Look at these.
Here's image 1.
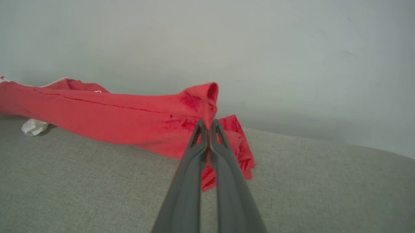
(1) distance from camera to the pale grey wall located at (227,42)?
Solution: 28.6cm
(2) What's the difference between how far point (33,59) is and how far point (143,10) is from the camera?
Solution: 15.0cm
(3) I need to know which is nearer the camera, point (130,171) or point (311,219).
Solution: point (311,219)
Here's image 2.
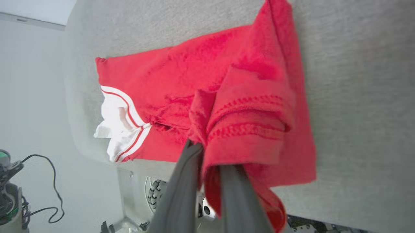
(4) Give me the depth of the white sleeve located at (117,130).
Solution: 27.3cm
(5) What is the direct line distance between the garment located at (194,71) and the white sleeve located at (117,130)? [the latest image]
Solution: 18.8cm
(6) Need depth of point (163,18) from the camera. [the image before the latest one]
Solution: 27.1cm
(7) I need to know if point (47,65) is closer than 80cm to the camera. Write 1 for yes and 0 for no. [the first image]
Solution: 1
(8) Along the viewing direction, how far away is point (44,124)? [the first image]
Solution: 24.4cm
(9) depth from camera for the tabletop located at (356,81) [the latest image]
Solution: 10.4cm
